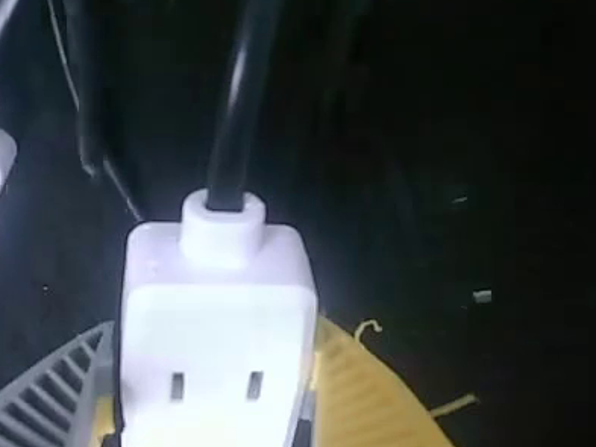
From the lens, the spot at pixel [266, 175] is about 0.159 meters away.
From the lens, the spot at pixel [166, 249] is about 0.118 meters away.
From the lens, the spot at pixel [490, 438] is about 0.201 meters away.
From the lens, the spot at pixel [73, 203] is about 0.155 meters away.
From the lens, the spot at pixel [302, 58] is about 0.150 meters away.
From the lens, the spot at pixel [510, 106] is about 0.162 meters away.
